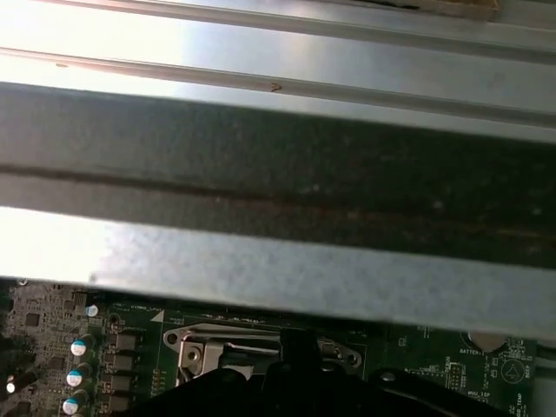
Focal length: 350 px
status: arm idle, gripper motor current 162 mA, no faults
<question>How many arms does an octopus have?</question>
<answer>An octopus has eight arms.</answer>
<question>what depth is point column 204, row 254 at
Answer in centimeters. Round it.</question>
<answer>3</answer>
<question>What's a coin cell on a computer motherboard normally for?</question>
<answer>It keeps the clock and BIOS settings powered when the machine is off.</answer>
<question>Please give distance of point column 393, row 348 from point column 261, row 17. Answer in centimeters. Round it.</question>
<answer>21</answer>
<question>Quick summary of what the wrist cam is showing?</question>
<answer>A close-up of grey metal bars or rails across most of the view, with a green circuit board and a dark gripper-like shape along the bottom.</answer>
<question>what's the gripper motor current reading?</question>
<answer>162 mA</answer>
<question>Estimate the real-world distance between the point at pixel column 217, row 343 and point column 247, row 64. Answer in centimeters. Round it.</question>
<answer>16</answer>
